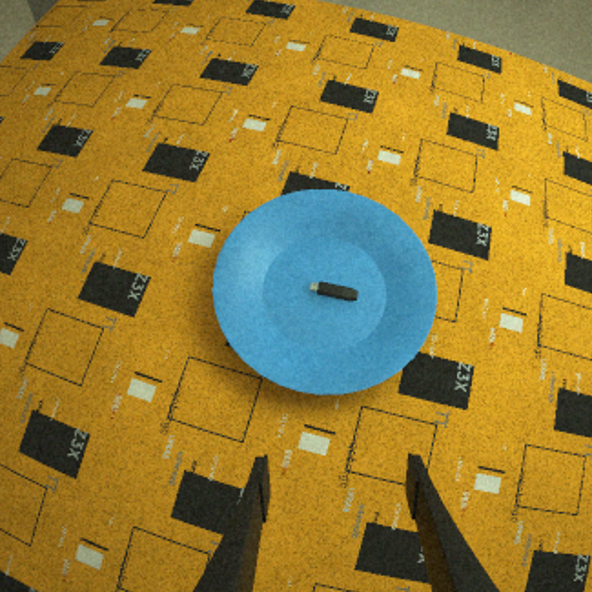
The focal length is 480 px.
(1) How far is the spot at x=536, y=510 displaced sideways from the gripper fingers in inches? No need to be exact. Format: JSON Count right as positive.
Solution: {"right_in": 7}
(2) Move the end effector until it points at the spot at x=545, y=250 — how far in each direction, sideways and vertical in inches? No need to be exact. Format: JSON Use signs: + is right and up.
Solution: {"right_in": 9, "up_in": 1}
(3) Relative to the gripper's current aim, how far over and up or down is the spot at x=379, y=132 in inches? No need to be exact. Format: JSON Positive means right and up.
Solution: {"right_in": 2, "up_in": 6}
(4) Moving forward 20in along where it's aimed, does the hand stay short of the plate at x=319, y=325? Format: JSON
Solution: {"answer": false}
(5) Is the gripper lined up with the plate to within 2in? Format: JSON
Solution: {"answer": true}
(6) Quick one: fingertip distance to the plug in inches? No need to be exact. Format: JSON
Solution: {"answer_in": 11}
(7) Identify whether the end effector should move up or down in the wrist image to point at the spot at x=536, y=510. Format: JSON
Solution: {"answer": "down"}
